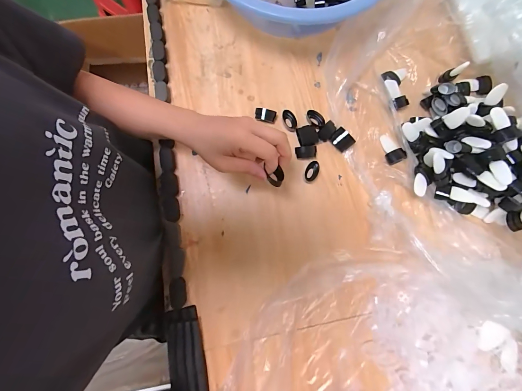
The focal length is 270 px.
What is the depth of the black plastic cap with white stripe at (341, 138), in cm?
42.2
